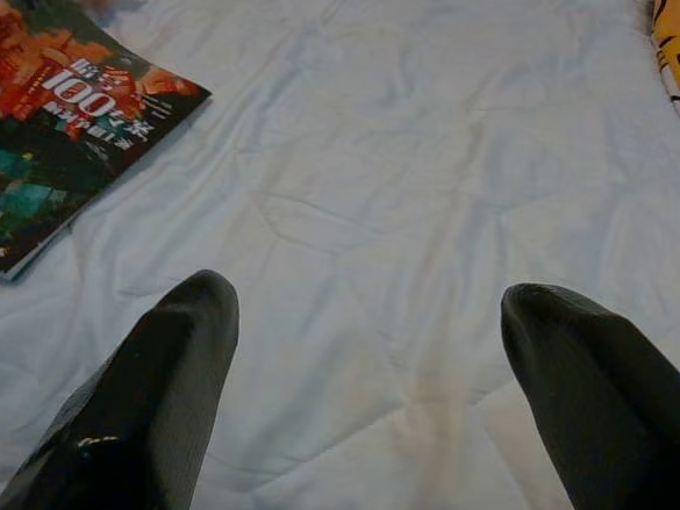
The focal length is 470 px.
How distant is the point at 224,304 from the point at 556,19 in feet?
2.079

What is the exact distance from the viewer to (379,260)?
0.913 feet

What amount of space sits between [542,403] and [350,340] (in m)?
0.164

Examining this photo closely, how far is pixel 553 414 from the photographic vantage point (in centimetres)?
8.2

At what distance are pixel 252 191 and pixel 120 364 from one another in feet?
0.826

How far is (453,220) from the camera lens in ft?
1.008

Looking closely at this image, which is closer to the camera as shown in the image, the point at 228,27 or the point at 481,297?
the point at 481,297

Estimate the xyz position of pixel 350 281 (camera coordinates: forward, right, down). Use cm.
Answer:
(26.7, 0.6, 1.5)

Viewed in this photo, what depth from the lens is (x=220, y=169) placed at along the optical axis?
0.322 m

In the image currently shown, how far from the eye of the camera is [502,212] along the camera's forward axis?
31.6 centimetres

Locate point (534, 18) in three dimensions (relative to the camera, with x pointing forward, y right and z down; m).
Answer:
(0.571, 0.236, -0.288)

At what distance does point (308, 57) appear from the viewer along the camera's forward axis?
444 mm

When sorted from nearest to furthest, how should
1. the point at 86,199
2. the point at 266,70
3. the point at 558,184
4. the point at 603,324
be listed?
the point at 603,324 → the point at 86,199 → the point at 558,184 → the point at 266,70

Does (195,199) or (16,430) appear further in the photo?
(195,199)

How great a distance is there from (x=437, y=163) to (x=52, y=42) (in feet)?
0.964

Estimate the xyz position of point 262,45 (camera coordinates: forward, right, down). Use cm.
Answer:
(44.8, -7.4, -20.0)

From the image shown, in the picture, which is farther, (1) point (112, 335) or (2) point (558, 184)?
(2) point (558, 184)

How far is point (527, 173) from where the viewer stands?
349 mm

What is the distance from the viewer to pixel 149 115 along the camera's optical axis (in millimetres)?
334

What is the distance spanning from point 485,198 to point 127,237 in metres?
0.232

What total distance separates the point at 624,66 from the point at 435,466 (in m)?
0.479

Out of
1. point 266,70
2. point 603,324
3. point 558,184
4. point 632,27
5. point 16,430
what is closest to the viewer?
point 603,324

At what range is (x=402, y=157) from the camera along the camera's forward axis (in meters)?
0.349
